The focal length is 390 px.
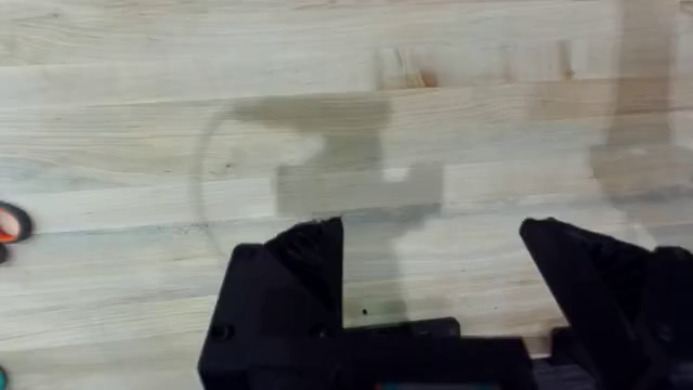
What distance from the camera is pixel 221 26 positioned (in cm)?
43.4

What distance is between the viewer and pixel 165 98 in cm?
44.1

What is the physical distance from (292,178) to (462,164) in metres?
0.206

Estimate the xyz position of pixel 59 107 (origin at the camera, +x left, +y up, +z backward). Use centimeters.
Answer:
(31.2, 10.0, -43.3)

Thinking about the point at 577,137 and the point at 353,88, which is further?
the point at 577,137

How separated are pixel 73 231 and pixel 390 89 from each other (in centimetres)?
40.1

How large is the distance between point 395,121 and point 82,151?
1.170 ft

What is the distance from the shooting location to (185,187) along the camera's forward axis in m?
0.457

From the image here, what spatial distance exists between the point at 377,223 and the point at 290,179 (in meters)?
0.118

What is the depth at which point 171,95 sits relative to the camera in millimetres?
441

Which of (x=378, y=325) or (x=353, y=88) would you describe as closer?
(x=353, y=88)

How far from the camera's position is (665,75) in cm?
48.3

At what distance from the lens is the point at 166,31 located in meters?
0.430

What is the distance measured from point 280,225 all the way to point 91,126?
0.777 ft

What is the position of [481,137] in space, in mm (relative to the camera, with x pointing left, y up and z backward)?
(-167, 75, -476)

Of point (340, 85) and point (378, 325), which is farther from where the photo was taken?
point (378, 325)

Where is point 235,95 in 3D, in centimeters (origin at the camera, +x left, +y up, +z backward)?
(12.2, 11.7, -44.6)

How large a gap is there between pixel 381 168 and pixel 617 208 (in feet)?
1.021

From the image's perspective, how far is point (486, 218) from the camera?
0.492 metres

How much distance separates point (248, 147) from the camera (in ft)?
1.497

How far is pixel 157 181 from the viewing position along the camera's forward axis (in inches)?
17.85
